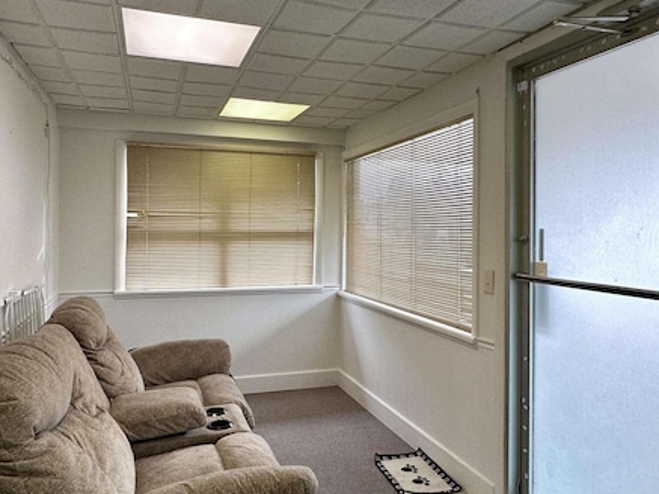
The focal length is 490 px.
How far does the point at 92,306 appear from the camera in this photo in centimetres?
272

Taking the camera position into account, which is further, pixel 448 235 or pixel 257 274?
pixel 257 274

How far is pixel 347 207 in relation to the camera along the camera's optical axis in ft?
14.7

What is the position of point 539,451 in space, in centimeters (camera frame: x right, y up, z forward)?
(100, -98, 242)

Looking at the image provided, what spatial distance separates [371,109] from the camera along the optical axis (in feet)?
11.9

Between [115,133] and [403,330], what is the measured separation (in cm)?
273

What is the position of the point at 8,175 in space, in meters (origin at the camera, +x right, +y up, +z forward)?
(-1.60, 0.36, 2.36)

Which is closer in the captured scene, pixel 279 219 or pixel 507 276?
pixel 507 276

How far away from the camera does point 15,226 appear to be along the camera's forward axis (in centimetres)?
253

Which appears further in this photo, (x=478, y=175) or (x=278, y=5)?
(x=478, y=175)

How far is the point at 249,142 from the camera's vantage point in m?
4.19

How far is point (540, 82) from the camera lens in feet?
7.58

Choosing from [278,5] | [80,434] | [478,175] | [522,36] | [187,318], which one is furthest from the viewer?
[187,318]

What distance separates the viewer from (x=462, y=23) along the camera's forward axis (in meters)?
2.09

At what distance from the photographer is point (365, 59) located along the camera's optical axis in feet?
8.29

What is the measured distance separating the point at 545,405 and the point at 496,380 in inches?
10.3

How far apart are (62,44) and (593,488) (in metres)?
3.11

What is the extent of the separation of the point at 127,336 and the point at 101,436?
2.43 m

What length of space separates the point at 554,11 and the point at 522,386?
1.72 meters

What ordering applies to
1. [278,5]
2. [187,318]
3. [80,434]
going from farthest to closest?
[187,318] → [278,5] → [80,434]

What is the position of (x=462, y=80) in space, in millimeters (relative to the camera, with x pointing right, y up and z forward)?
(760, 960, 2776)

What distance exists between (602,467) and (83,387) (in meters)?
2.11

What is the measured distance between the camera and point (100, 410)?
6.33 ft
